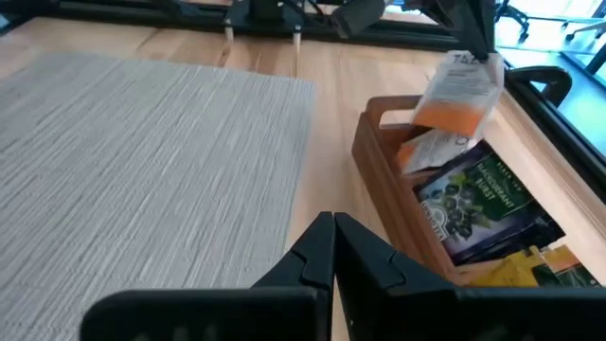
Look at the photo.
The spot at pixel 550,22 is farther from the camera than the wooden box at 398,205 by 290.0 cm.
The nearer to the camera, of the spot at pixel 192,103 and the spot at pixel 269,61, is the spot at pixel 192,103.
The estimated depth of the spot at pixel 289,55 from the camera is 46.4 cm.
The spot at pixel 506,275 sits 17.2 cm from the camera.
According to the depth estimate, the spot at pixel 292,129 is 33.6 cm from the camera.
